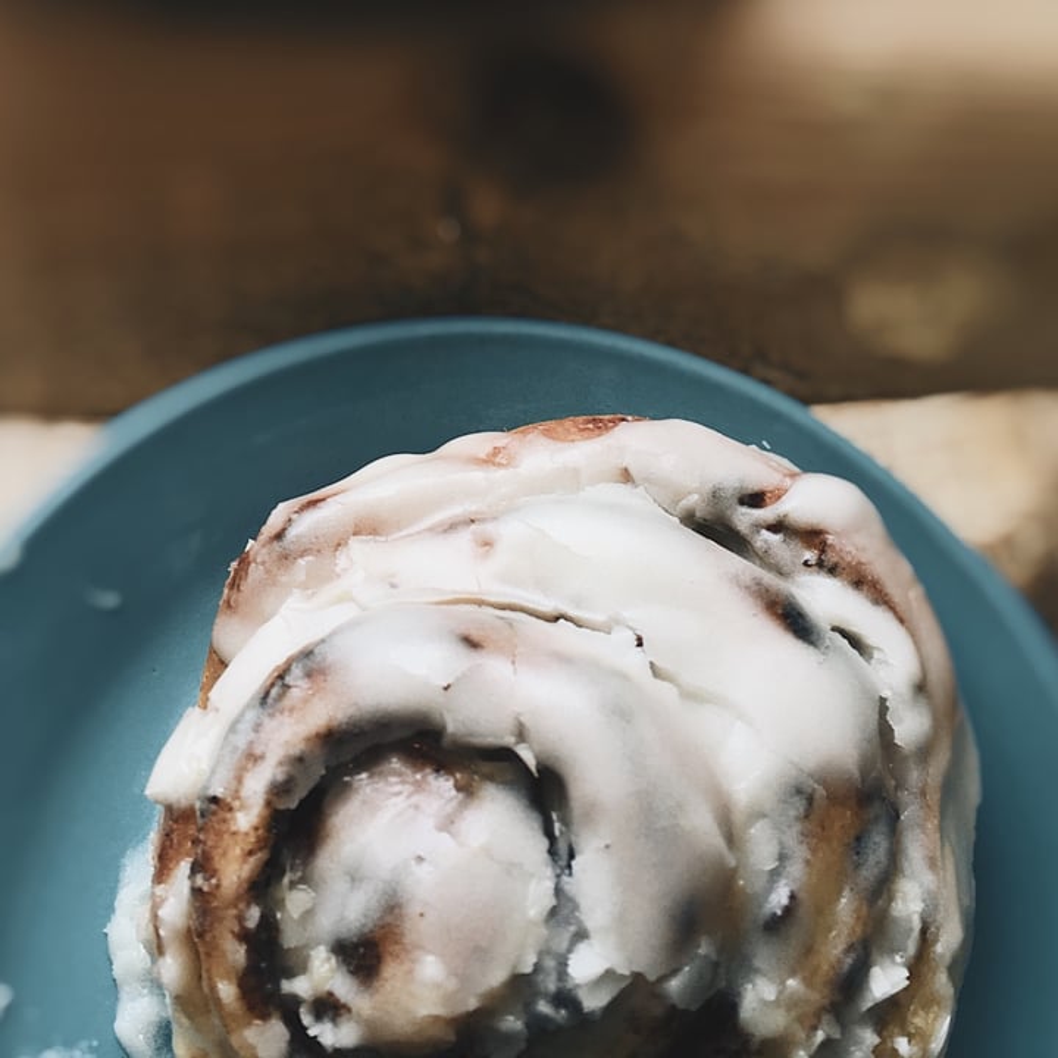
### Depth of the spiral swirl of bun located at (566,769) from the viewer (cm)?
25.2cm.

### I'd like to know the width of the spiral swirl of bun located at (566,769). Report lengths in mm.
105mm.

